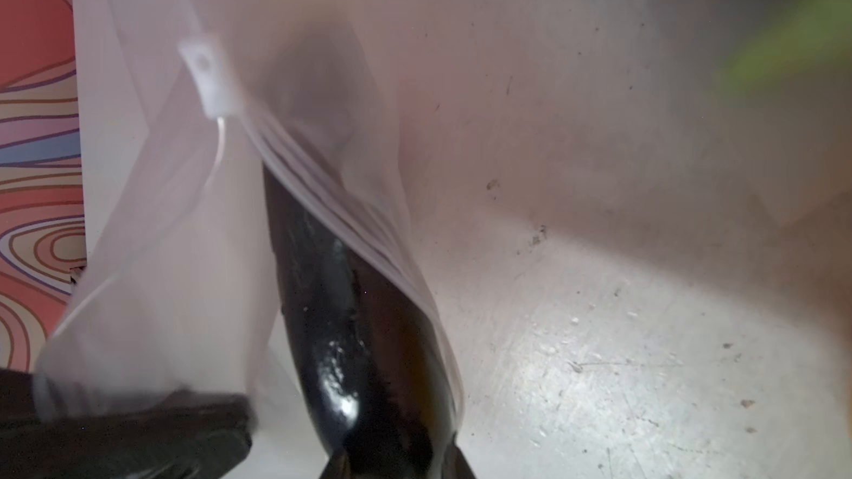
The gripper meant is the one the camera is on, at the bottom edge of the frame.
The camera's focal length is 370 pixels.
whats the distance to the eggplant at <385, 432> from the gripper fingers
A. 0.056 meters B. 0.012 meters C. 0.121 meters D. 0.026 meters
B
